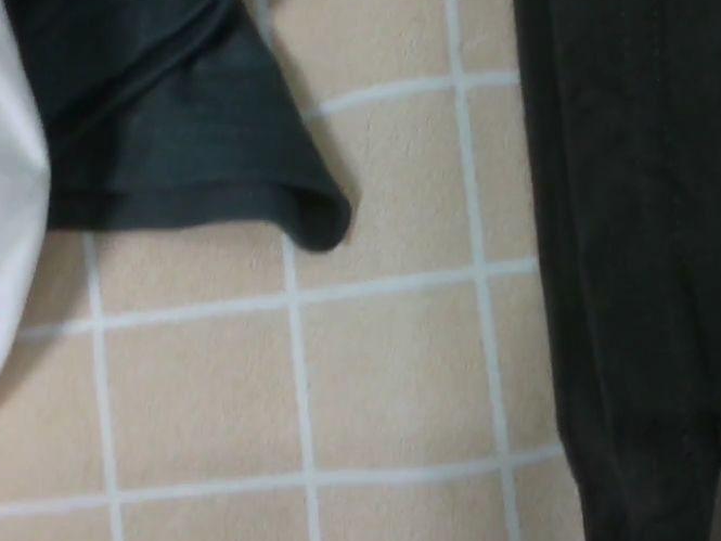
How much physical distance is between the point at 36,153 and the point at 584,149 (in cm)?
11.7

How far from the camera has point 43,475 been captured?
23.9 cm

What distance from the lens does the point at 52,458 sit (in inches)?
9.41

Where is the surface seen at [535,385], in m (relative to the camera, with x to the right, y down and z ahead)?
(0.038, 0.025, 0.210)

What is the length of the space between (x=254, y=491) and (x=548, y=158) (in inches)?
3.96

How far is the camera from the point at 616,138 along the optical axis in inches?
8.04

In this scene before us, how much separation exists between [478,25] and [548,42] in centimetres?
1.6

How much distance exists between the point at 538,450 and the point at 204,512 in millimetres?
79

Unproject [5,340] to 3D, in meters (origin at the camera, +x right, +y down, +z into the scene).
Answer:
(-0.081, 0.016, 0.232)

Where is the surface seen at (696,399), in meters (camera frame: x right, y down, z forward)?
(0.069, 0.026, 0.195)

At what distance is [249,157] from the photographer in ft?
0.69

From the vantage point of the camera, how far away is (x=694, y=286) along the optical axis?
0.20 metres

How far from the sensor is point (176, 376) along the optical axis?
23.2cm

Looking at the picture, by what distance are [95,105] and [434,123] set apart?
7.7 cm

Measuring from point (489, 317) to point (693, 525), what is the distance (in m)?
0.06

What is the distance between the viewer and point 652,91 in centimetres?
20.3

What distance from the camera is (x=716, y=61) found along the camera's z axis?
0.653 ft

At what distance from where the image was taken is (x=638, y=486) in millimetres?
196
